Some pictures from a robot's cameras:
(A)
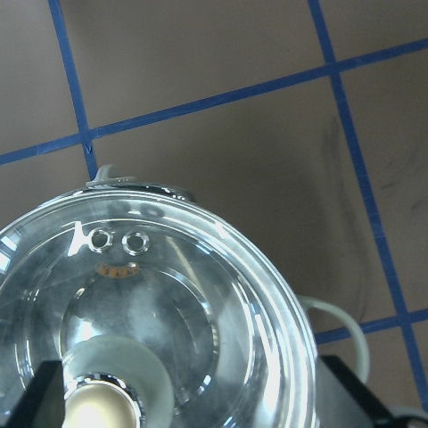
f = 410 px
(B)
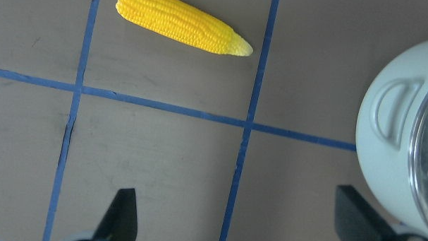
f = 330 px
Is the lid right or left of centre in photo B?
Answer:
Right
